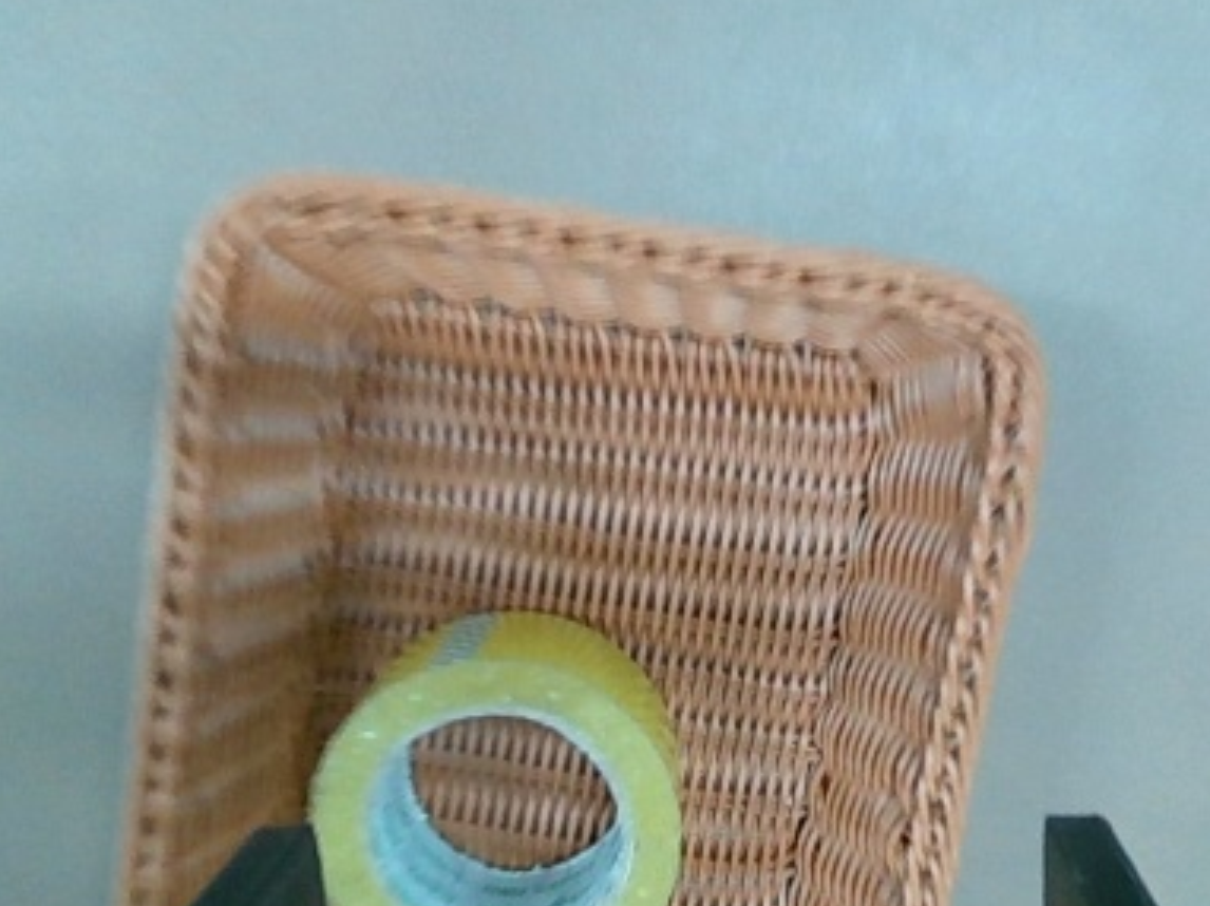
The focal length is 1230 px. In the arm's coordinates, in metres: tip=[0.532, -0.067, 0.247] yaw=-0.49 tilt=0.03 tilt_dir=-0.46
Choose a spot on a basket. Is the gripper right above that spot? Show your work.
Basket: pixel (920, 549)
Where the gripper would land: (705, 496)
Gap right in the picture ≈ 0.065 m
Gap up in the picture ≈ -0.012 m
Picture right, in the arm's axes = (cos(yaw), sin(yaw)) = (cos(-0.49), sin(-0.49)) = (0.882, -0.471)
Picture up, in the arm's axes = (-sin(yaw), cos(yaw)) = (0.471, 0.882)
Move = gap right × picture right + gap up × picture up = 0.065 × (0.882, -0.471) + (-0.012) × (0.471, 0.882) = (0.052, -0.041) m
New position = tip + move = (0.532, -0.067) + (0.052, -0.041) = (0.584, -0.108) m
Length of the move = √(0.052² + (-0.041)²) = 0.066 m
Lined up (within 0.02 m)? 0.066 ≥ 0.02, so no
